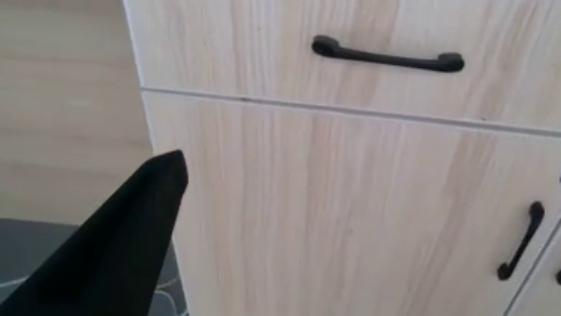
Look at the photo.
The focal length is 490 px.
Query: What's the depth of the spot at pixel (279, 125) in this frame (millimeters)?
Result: ~499 millimeters.
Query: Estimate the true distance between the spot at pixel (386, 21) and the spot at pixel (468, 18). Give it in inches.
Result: ~2.7 inches.
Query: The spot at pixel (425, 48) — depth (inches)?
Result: ~16.6 inches.
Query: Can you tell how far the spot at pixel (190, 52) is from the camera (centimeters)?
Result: ~46.6 centimeters.
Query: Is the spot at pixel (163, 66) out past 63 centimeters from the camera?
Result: No.
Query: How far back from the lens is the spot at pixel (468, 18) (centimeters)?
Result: ~40.0 centimeters.
